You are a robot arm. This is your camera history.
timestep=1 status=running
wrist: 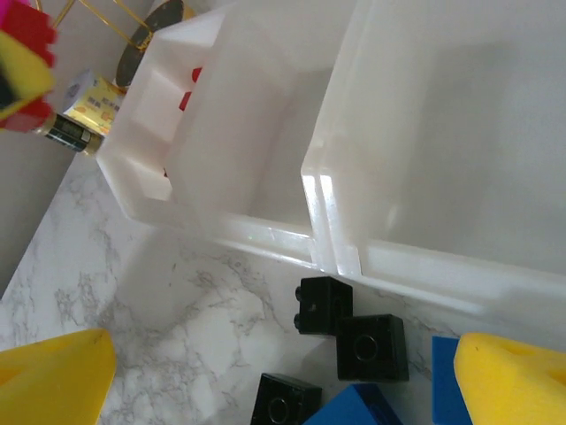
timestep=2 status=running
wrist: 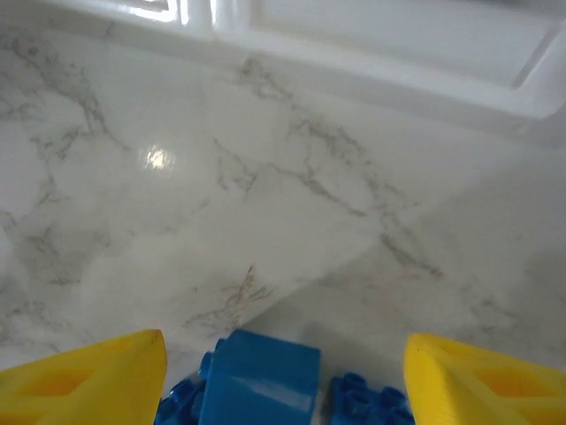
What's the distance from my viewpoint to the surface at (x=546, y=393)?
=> ~2.5 in
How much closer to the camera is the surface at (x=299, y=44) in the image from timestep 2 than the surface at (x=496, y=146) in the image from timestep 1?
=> 3.1 in
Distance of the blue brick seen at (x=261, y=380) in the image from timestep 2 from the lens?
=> ~4.8 in
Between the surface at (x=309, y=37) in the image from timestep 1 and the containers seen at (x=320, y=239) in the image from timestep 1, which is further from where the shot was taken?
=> the surface at (x=309, y=37) in the image from timestep 1
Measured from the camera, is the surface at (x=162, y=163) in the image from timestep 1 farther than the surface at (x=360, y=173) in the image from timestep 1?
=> yep
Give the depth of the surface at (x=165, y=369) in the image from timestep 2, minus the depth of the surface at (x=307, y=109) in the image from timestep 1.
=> -7.7 in
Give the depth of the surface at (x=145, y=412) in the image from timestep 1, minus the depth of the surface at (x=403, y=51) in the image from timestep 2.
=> 6.7 in
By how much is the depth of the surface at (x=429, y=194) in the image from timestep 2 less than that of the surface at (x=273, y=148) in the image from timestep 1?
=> 6.0 in
